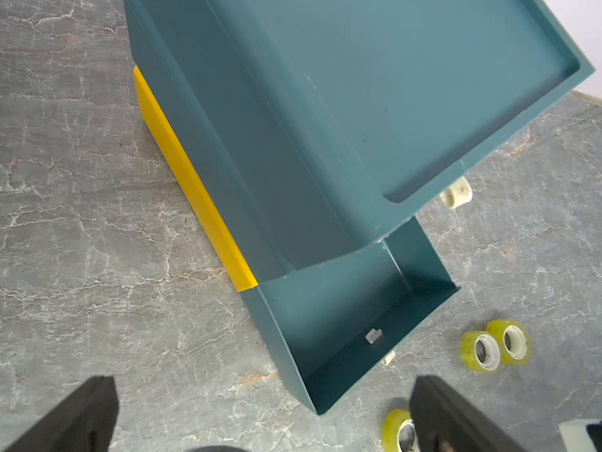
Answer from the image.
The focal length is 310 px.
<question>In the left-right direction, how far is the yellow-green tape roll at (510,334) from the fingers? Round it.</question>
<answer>Maybe 0.31 m right.</answer>
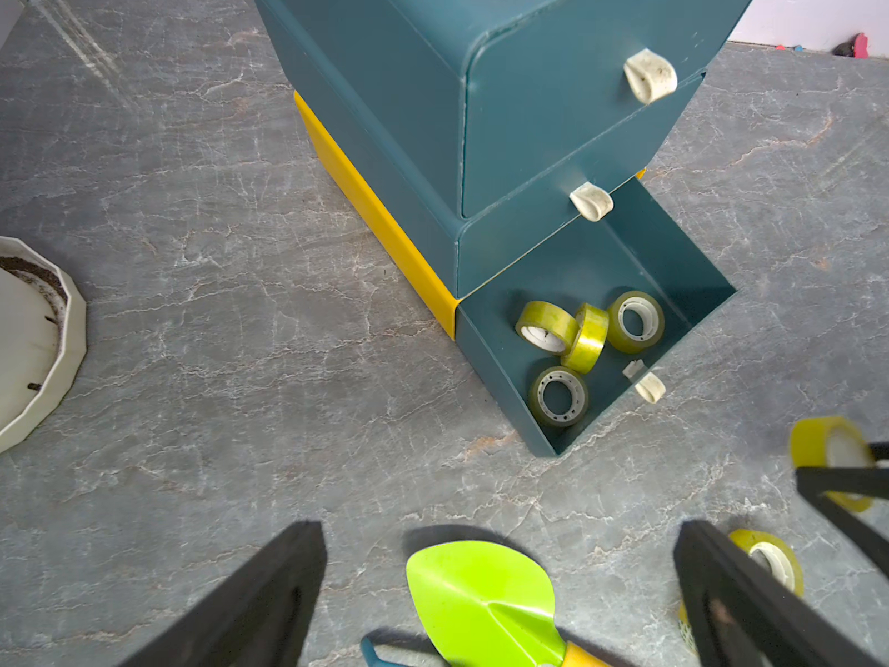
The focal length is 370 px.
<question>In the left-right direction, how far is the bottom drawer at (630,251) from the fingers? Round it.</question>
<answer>Maybe 0.13 m right.</answer>
